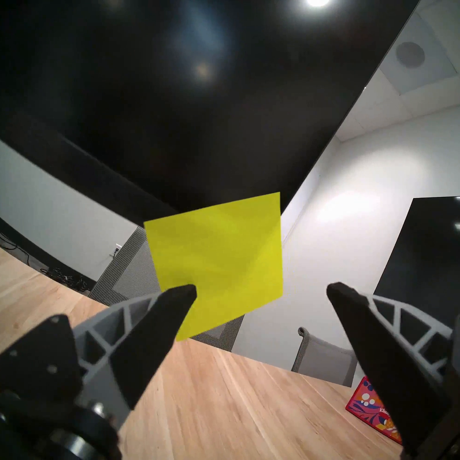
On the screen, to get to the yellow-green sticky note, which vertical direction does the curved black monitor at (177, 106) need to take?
down
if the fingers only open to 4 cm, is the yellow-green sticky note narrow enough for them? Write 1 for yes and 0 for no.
0
